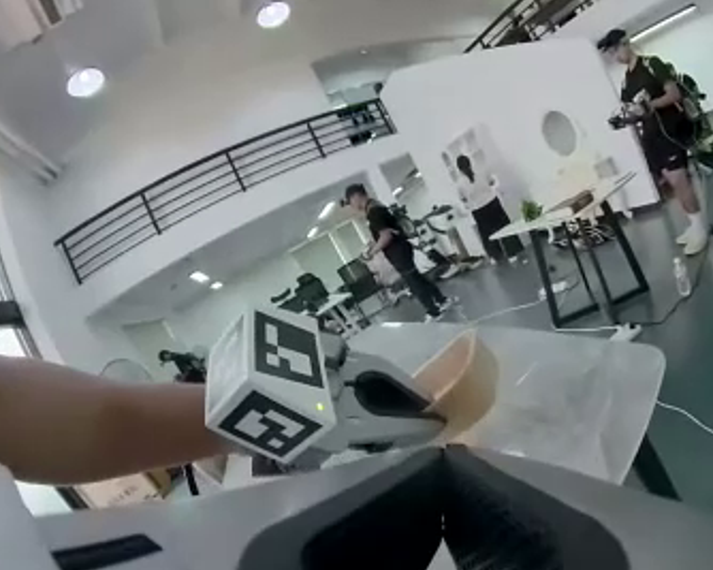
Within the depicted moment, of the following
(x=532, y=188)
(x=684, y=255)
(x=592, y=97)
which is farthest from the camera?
(x=532, y=188)

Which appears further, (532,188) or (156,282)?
(156,282)

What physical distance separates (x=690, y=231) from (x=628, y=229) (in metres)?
1.011

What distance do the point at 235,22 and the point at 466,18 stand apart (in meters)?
5.415

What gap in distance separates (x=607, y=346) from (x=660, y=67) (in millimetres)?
2520

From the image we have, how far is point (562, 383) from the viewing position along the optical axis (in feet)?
1.191

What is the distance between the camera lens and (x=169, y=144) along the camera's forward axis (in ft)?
16.481

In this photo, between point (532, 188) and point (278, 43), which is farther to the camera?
point (278, 43)

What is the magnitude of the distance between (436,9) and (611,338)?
852.6 cm

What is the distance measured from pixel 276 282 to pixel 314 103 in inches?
190.28

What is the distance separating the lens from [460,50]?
22.044 ft

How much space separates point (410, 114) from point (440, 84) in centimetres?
95.4

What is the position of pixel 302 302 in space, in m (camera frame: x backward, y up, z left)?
(-4.945, -0.253, 0.817)

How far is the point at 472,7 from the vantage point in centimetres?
650.1

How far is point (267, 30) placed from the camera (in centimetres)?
539.4

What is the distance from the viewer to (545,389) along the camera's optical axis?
37.4cm

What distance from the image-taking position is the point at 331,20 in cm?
568.3

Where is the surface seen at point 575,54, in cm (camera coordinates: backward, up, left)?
(-249.0, 255.4, -217.5)

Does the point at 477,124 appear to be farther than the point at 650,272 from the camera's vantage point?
Yes

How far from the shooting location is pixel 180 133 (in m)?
5.066

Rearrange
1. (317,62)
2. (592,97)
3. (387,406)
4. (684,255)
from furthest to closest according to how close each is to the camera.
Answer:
(317,62) > (592,97) > (684,255) > (387,406)

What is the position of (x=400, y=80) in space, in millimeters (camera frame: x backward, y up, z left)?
(-5022, 3531, -594)

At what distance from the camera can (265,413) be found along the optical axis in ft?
0.630
